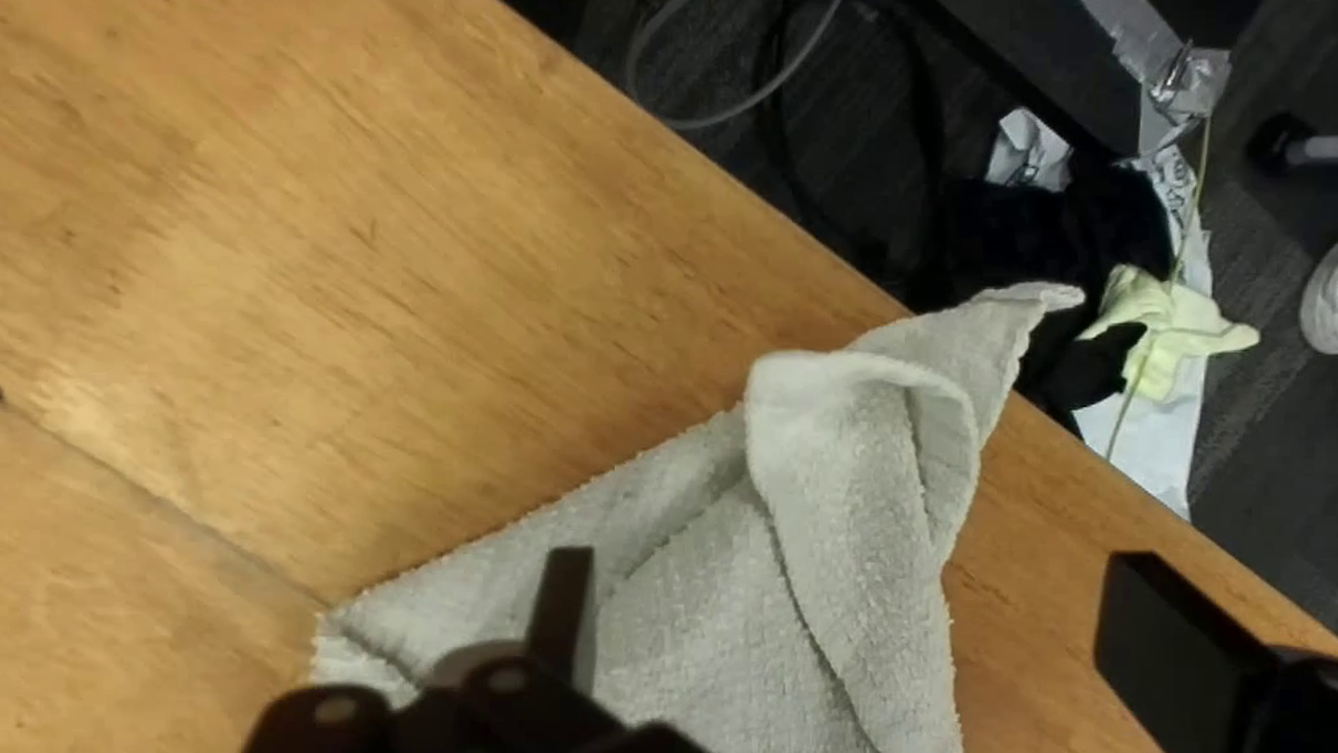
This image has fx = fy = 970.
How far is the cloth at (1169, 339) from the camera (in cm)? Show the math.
True size ≈ 13.9 cm
Edge pixels: (1142, 395), (1193, 291)
Apparent size = √((1193 - 1142)² + (395 - 291)²) = 116 px
Depth = focal length × true size / apparent size = 970 × 13.9 / 116 = 116.2 cm
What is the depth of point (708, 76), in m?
1.150
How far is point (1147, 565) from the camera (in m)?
0.151
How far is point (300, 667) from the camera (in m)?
0.235
